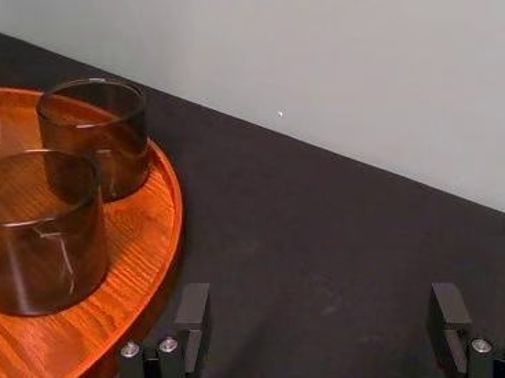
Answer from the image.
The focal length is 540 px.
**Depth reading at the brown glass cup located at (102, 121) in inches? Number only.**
14.6

